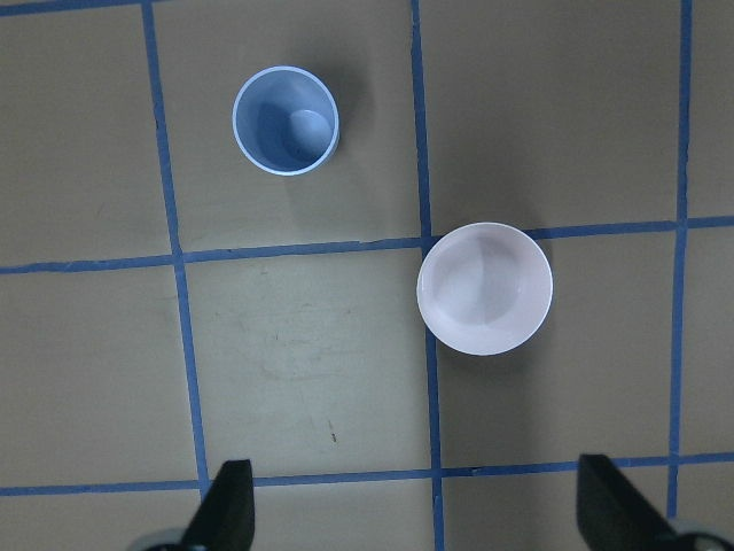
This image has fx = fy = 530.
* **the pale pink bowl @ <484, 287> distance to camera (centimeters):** 48
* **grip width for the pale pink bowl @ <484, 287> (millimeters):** 118
